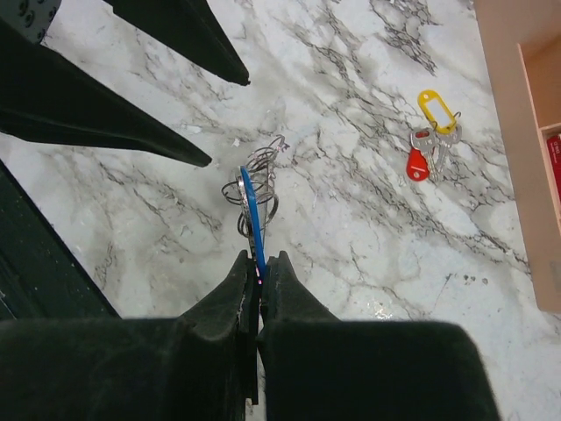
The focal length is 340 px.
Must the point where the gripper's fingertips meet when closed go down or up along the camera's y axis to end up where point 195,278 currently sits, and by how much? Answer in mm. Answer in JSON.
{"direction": "down", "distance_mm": 38}

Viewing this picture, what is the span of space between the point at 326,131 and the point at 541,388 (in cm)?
30.5

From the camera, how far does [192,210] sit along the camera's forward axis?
1.020 feet

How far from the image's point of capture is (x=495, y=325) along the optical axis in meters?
0.312

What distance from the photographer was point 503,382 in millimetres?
306

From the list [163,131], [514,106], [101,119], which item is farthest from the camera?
[514,106]

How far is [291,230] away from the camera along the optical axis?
1.029ft

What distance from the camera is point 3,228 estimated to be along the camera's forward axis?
29.9cm

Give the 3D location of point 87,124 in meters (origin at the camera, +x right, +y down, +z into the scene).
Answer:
(-0.059, -0.027, 0.103)

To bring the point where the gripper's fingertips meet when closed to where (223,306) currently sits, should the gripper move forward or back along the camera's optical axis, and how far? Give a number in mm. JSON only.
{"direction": "back", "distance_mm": 65}

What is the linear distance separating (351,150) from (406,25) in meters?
0.148

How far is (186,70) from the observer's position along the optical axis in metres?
0.329

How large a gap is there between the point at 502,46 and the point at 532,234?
0.180 meters

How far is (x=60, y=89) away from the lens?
0.304 feet

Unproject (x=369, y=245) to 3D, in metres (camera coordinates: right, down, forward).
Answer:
(0.079, 0.030, 0.316)

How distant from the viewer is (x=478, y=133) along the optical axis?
1.106 feet

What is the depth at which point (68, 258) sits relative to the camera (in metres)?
0.300

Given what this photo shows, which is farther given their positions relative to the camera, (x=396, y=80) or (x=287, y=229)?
(x=396, y=80)

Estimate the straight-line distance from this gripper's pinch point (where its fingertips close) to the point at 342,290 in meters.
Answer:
0.177

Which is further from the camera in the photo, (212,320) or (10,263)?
(10,263)

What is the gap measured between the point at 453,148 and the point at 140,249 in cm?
30.9

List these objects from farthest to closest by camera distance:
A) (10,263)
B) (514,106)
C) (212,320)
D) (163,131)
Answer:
(514,106) > (10,263) > (163,131) > (212,320)

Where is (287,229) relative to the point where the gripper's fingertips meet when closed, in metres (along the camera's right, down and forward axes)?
(0.009, -0.005, 0.164)

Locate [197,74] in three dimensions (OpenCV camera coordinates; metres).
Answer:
(-0.082, -0.133, 0.329)

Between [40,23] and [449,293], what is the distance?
0.341 metres

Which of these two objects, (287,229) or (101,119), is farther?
(287,229)

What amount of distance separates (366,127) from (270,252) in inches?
5.94
